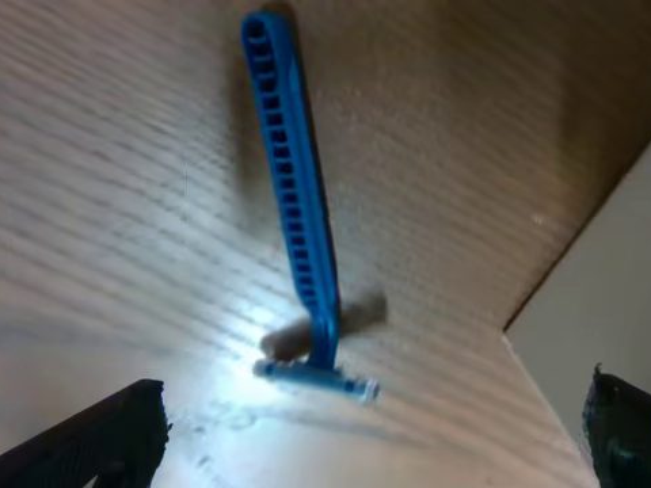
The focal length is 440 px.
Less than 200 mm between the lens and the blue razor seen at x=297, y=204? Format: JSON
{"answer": true}

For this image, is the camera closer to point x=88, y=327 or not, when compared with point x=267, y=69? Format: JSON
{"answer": false}

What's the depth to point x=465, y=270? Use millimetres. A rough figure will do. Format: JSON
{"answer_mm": 145}

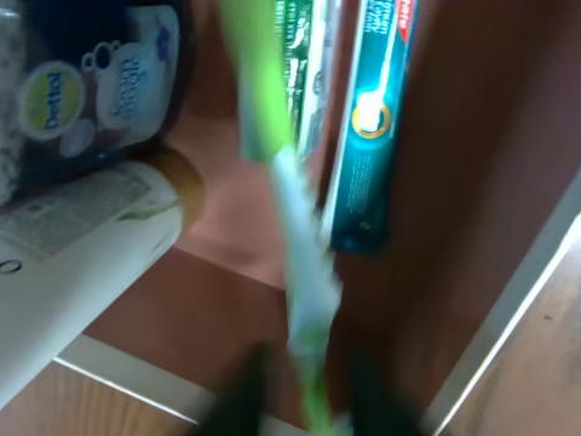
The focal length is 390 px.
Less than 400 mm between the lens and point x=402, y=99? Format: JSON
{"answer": true}

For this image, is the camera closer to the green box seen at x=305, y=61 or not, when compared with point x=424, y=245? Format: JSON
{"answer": true}

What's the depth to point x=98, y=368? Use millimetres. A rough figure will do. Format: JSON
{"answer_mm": 151}

